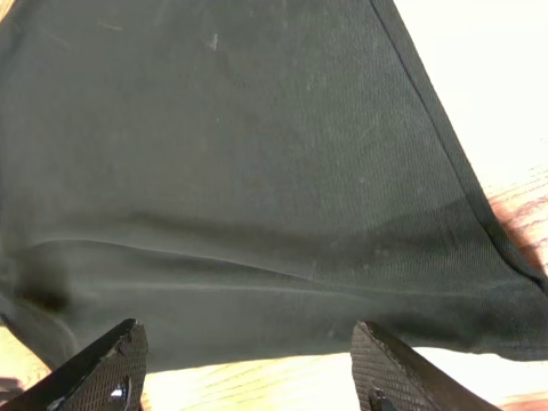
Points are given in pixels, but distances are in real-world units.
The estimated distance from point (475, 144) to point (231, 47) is 0.16 meters.
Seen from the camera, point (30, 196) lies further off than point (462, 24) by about 0.23 meters.
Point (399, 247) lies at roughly 0.23 meters from the camera.
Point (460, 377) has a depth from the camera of 0.23 meters.
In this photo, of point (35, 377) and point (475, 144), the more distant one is point (35, 377).
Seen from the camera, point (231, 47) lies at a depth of 0.25 meters.
